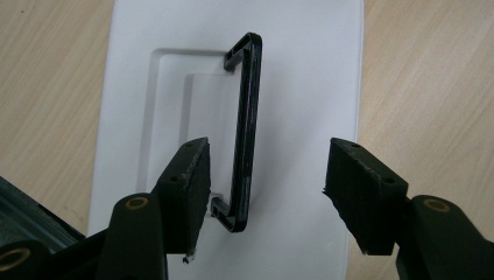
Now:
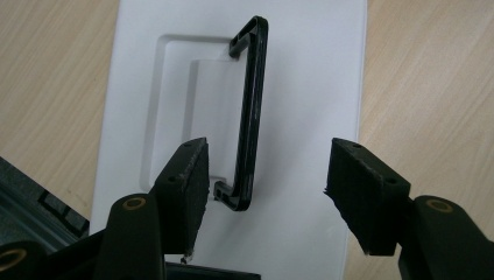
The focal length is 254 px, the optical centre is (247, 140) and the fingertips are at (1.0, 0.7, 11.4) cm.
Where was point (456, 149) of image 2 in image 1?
[456, 160]
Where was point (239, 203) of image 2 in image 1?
[236, 222]
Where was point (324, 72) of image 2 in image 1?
[321, 84]
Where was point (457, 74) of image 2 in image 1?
[456, 83]
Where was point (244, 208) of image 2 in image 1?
[241, 228]
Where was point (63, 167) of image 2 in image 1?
[59, 182]
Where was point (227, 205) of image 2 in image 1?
[224, 225]
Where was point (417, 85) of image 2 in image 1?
[416, 95]
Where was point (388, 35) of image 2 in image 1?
[386, 44]
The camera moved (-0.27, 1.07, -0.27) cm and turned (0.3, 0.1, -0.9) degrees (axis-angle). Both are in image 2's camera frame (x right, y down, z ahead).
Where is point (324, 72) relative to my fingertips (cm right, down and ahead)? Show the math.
Match in image 1: (321, 84)
Lens distortion: small
Without the rotation = (321, 84) rotated by (-0.3, -0.1, 0.9) degrees = (321, 87)
Parallax in y = 87 - 72 = 15 px
Pixels from centre = 87 - 140 = -53 px
Depth = (focal length * move down - pixels from centre * move ahead) / parallax = (254 * 1.07 - (-53) * (-0.27)) / 15 = (271.78 - 14.31) / 15 = 257.47 / 15 = 17.2 cm
Right of the camera = (x - centre x) * depth / focal length = (324 - 247) * 17.2 / 254 = 5.2 cm
Down from the camera = (y - centre y) * depth / focal length = (72 - 140) * 17.2 / 254 = -4.6 cm
From the fingertips = (right, down, depth) - fingertips = (5.2, -4.6, 17.2) - (1.0, 0.7, 11.4) = (4.2, -5.3, 5.8) cm
Between the fingers? no
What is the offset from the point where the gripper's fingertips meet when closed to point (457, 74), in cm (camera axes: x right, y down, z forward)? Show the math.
Match in image 1: (456, 83)
Lens distortion: small
Without the rotation = (456, 83) rotated by (-0.3, -0.1, 0.9) degrees = (456, 88)
Parallax in y = 88 - 74 = 14 px
Pixels from centre = 88 - 140 = -52 px
Depth = (focal length * move down - pixels from centre * move ahead) / parallax = (254 * 1.07 - (-52) * (-0.27)) / 14 = (271.78 - 14.04) / 14 = 257.74 / 14 = 18.4 cm
Right of the camera: about 15.4 cm
Down from the camera: about -4.8 cm
From the fingertips = (right, down, depth) - fingertips = (15.4, -4.8, 18.4) - (1.0, 0.7, 11.4) = (14.4, -5.5, 7.0) cm
Between the fingers? no
